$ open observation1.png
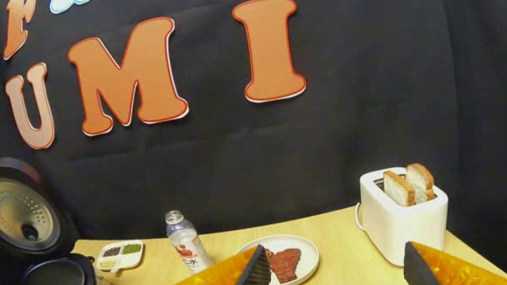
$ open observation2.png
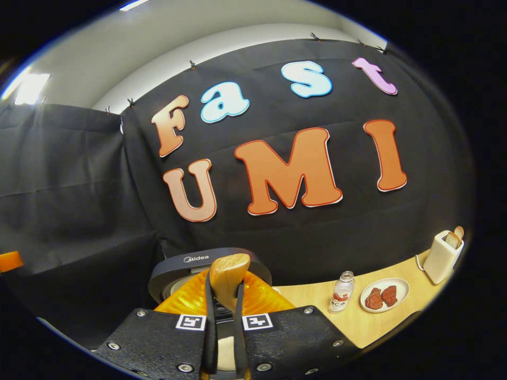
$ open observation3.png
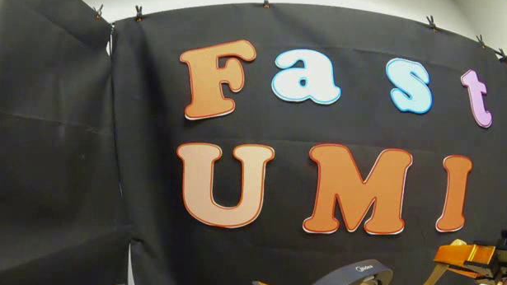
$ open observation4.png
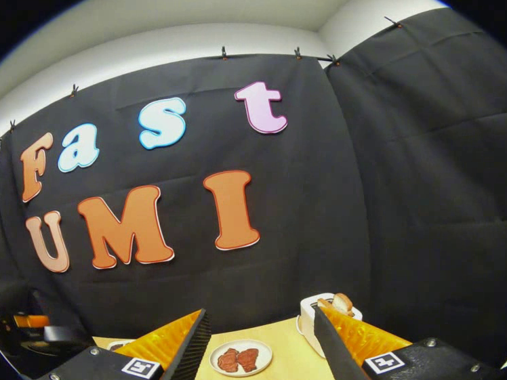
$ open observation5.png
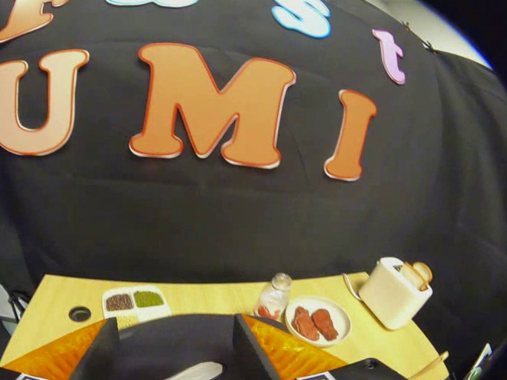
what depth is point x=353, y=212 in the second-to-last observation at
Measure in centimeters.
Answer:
About 84.5cm
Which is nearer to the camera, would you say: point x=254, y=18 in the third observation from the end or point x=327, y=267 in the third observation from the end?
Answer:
Point x=327, y=267 in the third observation from the end
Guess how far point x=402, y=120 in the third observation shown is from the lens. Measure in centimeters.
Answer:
About 81.3cm
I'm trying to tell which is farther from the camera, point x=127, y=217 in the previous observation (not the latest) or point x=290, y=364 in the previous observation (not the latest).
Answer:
Point x=127, y=217 in the previous observation (not the latest)
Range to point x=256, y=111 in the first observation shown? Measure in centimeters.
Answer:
About 72.4cm
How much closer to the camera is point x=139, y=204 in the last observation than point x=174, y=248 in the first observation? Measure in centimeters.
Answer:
21.7cm
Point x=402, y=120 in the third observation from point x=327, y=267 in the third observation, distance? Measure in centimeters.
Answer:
About 61.1cm
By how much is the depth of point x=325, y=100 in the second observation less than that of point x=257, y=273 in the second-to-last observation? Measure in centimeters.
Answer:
21.2cm
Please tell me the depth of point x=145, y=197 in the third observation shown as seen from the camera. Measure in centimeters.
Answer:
About 86.3cm
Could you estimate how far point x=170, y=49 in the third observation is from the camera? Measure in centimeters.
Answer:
About 91.1cm
